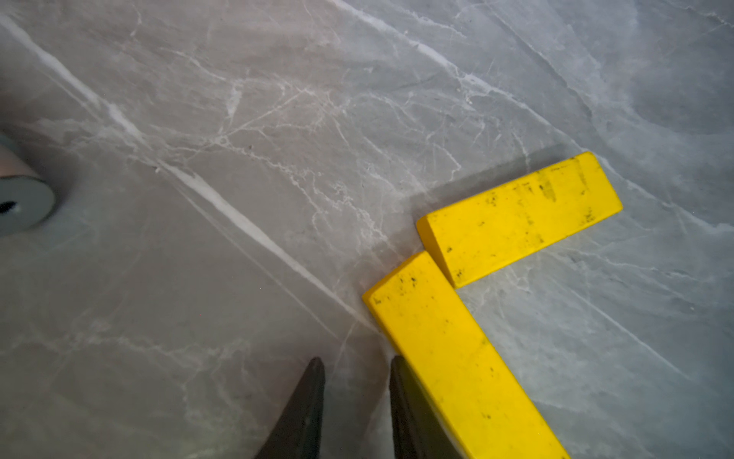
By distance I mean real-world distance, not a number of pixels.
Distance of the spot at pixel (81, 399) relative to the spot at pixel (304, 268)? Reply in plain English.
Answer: Roughly 3.3 inches.
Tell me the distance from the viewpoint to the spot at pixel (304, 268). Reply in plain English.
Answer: Around 4.2 inches.
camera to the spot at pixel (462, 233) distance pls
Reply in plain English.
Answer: It's roughly 4.1 inches from the lens.
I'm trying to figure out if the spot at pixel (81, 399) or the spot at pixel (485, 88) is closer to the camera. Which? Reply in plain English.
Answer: The spot at pixel (81, 399).
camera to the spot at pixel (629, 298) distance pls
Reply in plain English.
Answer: Maybe 4.8 inches.
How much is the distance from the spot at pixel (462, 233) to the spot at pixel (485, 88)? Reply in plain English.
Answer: Around 3.4 inches, point to point.
